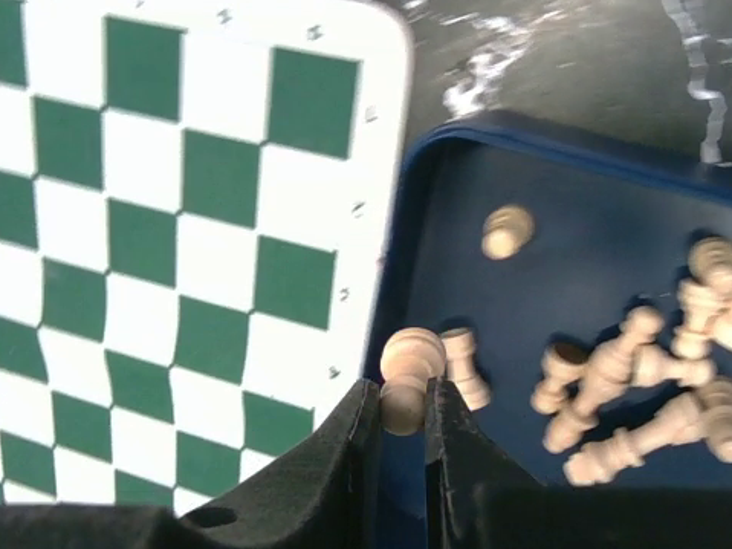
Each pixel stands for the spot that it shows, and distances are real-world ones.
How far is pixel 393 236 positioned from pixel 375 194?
0.201 feet

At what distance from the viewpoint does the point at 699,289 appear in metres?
0.212

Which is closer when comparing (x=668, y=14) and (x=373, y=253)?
(x=668, y=14)

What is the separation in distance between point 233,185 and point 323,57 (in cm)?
6.5

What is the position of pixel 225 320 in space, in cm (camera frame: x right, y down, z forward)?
(-6.2, 2.1, 30.3)

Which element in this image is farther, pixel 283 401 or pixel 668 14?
pixel 283 401

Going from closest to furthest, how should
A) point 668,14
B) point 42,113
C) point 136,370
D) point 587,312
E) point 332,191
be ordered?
1. point 668,14
2. point 587,312
3. point 332,191
4. point 42,113
5. point 136,370

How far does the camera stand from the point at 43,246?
0.328 meters

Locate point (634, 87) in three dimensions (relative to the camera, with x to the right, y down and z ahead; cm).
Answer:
(9.0, -6.3, 21.7)

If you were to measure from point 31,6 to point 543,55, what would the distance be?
0.685ft

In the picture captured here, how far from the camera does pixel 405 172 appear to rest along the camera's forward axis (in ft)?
0.634

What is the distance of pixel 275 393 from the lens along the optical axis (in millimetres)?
306

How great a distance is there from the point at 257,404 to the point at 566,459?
142mm

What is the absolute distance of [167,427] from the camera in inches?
13.22

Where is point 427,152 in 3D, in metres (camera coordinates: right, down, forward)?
(0.019, -0.036, 0.198)

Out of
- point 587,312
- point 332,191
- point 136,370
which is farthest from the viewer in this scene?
point 136,370

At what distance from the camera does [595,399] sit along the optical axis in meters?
0.238

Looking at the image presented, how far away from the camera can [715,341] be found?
0.229 metres

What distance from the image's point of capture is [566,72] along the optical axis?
0.224 metres

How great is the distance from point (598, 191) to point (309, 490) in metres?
0.180

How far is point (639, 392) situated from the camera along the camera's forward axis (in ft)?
0.797

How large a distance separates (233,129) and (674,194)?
170mm

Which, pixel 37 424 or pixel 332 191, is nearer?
pixel 332 191
